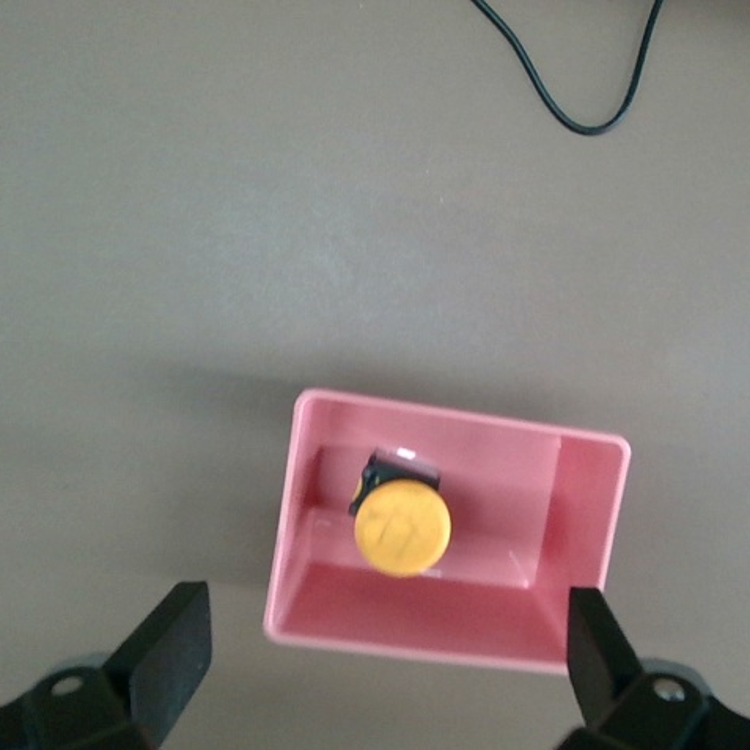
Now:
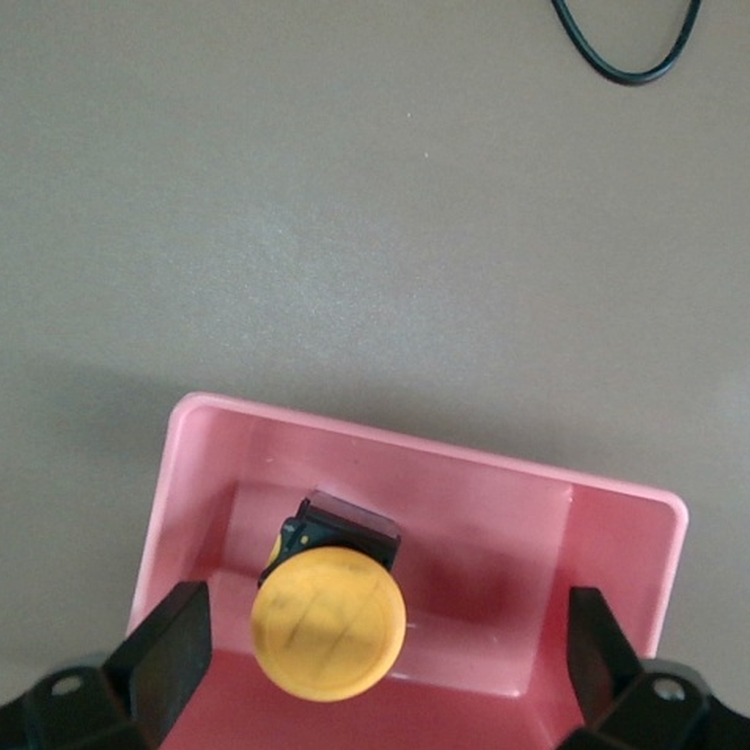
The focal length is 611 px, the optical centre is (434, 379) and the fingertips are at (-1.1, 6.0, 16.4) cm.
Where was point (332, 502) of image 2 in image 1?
[390, 456]
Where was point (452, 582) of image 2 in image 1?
[476, 506]
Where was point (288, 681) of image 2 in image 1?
[381, 564]
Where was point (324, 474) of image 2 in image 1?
[383, 436]
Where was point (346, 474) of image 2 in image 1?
[399, 435]
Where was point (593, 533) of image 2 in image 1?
[576, 468]
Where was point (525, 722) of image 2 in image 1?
[534, 602]
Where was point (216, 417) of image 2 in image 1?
[316, 404]
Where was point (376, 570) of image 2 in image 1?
[431, 492]
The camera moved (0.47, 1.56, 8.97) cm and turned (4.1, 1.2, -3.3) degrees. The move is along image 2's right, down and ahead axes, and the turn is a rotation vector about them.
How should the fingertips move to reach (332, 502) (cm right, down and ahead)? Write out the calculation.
Same point in image 1: (390, 456)
Lens distortion: small
Corrected for the turn = (390, 456) rotated by (-4.1, -1.2, 3.3) degrees = (371, 498)
Disparity in x = 371 − 332 = 39 px
Pixels from centre = 371 − 434 = -63 px
Depth = (focal length × move right − pixels from centre × move ahead) / disparity = (611 × 0.47 − (-63) × 8.97) / 39 = (287.17 − (-565.11)) / 39 = 852.28 / 39 = 21.9 cm
Right of the camera = (x − centre x) × depth / focal length = (332 − 434) × 21.9 / 611 = -3.7 cm
Down from the camera = (y − centre y) × depth / focal length = (502 − 379) × 21.9 / 611 = 4.4 cm
Offset = (right, down, depth) − fingertips = (-3.7, 4.4, 21.9) − (-1.1, 6.0, 16.4) = (-2.6, -1.6, 5.5) cm
Is that point where the fingertips would close? no
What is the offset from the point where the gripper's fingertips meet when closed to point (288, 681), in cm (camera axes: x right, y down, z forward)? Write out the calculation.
Same point in image 1: (381, 564)
Lens distortion: small
Corrected for the turn = (381, 564) rotated by (-4.1, -1.2, 3.3) degrees = (354, 609)
Disparity in y = 609 − 681 = -72 px
Pixels from centre = 609 − 379 = 230 px
Depth = (focal length × move down − pixels from centre × move ahead) / disparity = (611 × 1.56 − 230 × 8.97) / (-72) = (953.16 − 2063.1) / (-72) = -1109.94 / (-72) = 15.4 cm
Right of the camera = (x − centre x) × depth / focal length = (288 − 434) × 15.4 / 611 = -3.7 cm
Down from the camera = (y − centre y) × depth / focal length = (681 − 379) × 15.4 / 611 = 7.6 cm
Offset = (right, down, depth) − fingertips = (-3.7, 7.6, 15.4) − (-1.1, 6.0, 16.4) = (-2.6, 1.6, -1.0) cm
Is that point where the fingertips would close? maybe
